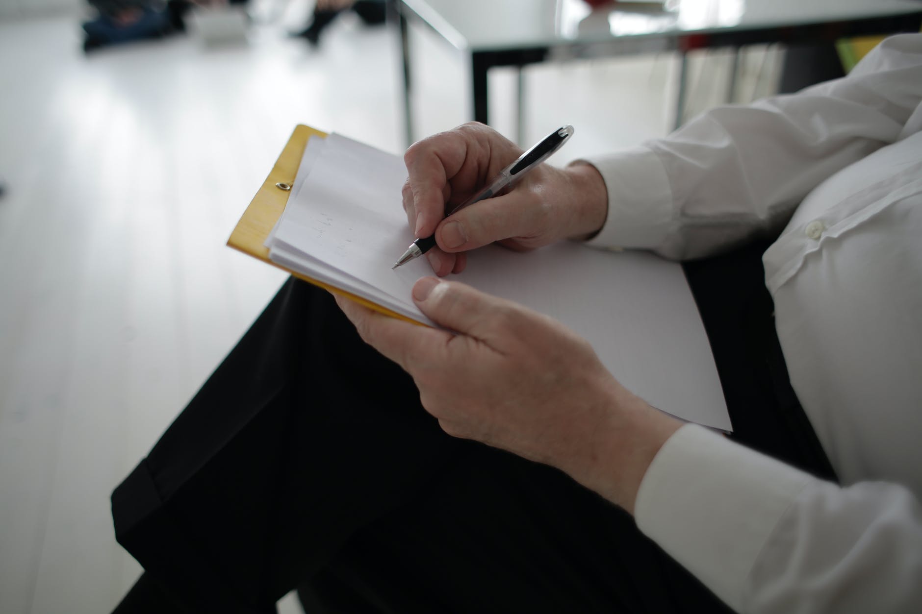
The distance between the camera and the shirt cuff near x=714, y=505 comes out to 40.6 cm.
